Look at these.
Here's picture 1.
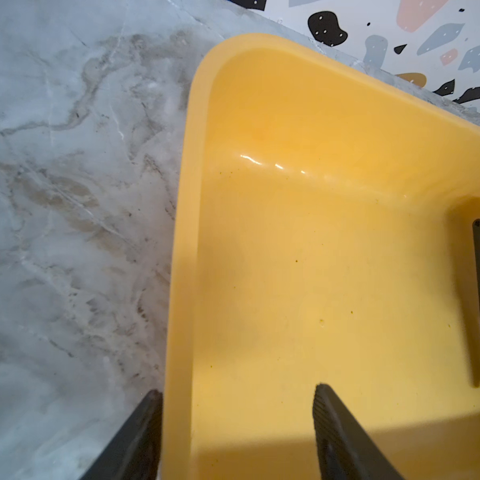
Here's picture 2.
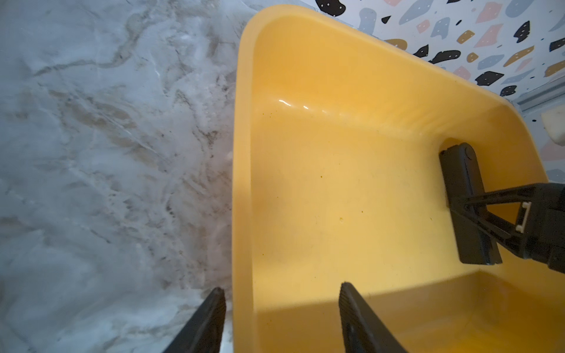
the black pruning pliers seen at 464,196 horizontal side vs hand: right
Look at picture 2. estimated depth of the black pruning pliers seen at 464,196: 0.22 metres
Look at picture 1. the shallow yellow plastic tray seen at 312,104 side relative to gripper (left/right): right
